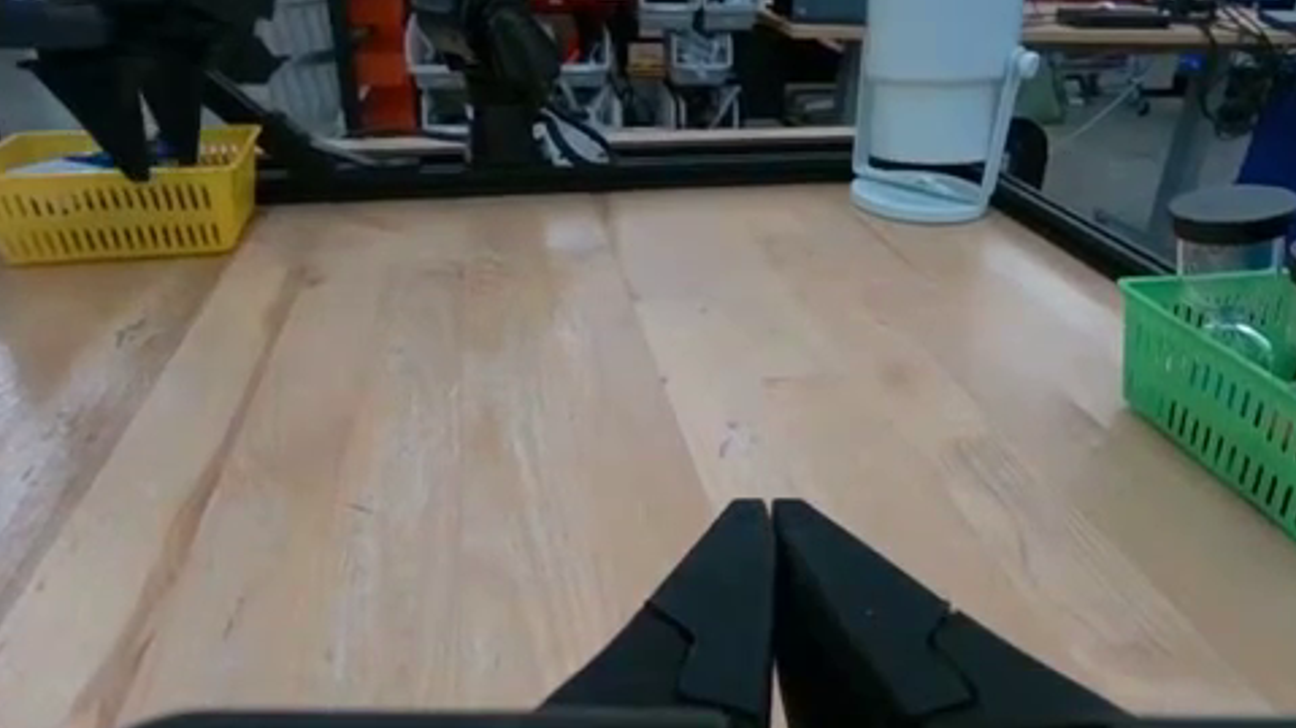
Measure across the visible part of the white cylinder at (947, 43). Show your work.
Actual size ≈ 9.7 cm
Edges: (867, 39), (1013, 48)
Apparent size = √((1013 − 867)² + (48 − 39)²) = 146 px
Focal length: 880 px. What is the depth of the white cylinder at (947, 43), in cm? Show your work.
Depth = focal length × actual size / apparent size = 880 × 9.7 / 146 = 58.5 cm
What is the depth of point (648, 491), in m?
0.344
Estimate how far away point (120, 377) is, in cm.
41.4
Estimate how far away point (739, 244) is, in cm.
58.8
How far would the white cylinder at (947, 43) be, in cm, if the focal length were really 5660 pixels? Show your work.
Depth = focal length × actual size / apparent size = 5660 × 9.7 / 146 = 376.0 cm
